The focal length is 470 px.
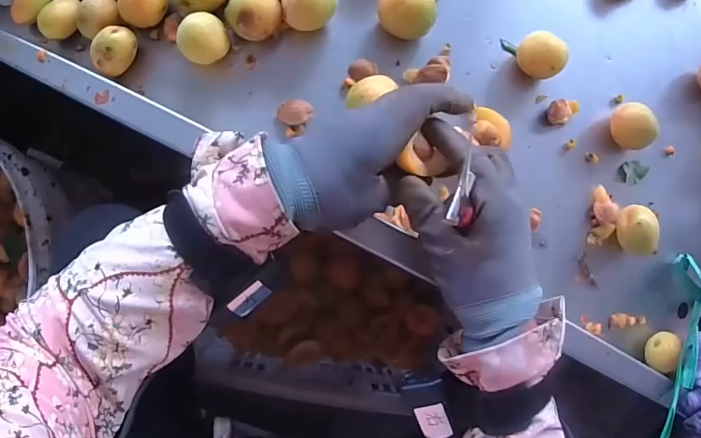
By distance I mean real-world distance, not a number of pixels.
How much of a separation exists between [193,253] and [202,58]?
0.636 ft

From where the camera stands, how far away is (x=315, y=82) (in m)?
0.444

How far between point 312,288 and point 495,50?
1.243ft

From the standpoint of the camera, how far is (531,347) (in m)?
0.257

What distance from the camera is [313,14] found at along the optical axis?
383mm

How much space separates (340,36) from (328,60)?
0.093 feet

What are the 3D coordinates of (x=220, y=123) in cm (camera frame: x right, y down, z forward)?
(-12.7, -9.4, 43.8)

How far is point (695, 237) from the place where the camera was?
0.437 m

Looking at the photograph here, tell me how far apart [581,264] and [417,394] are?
0.760 ft

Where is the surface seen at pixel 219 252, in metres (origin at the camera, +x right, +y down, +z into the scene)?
(-0.080, 0.020, 0.277)

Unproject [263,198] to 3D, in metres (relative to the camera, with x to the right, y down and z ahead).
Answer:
(-0.049, -0.012, 0.259)

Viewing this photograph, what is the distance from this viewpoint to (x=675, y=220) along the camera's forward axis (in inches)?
17.11

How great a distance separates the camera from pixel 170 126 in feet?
1.127

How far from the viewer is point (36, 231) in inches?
17.56

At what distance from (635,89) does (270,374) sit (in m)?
0.553

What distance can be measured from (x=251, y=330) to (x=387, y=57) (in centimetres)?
38.8

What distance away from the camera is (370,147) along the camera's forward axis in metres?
0.266

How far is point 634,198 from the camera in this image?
1.403 feet

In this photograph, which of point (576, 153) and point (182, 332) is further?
point (576, 153)
